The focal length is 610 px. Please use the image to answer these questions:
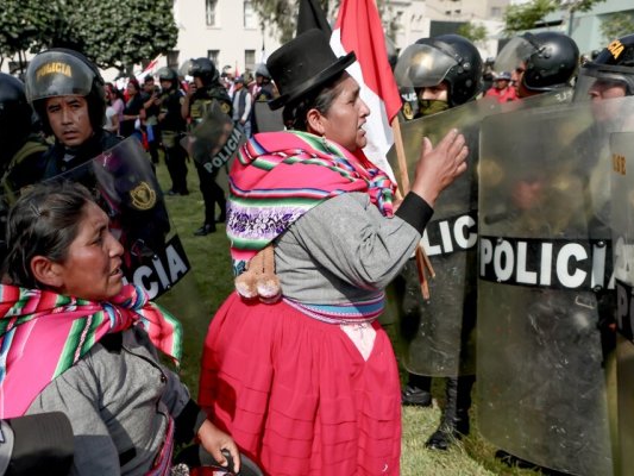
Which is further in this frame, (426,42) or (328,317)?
(426,42)

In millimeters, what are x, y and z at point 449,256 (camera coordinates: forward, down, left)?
(2942, 89, -635)

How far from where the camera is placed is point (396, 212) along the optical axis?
1.85 m

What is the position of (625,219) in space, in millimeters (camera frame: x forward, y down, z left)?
(1819, -55, -916)

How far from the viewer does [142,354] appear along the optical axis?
1587 mm

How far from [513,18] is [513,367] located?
2996 cm

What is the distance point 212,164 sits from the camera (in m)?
6.39

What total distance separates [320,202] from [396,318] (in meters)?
1.52

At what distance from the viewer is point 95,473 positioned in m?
1.34

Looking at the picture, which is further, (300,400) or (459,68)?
(459,68)

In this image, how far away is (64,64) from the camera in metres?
2.90

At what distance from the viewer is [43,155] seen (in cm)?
310

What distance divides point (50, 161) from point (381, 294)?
1836 millimetres

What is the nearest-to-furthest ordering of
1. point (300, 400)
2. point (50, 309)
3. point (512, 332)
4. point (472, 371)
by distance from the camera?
1. point (50, 309)
2. point (300, 400)
3. point (512, 332)
4. point (472, 371)

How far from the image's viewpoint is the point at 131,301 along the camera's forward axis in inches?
64.8

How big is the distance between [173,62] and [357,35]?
4028 centimetres

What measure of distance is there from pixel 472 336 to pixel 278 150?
158 cm

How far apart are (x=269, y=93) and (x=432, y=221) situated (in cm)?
828

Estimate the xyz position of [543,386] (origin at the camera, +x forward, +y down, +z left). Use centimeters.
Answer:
(244, 59, -90)

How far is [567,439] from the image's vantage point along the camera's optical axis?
241cm

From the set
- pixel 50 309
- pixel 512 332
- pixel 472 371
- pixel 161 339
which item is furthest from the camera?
pixel 472 371

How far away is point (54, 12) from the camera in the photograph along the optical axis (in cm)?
2808

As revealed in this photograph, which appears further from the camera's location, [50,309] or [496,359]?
[496,359]
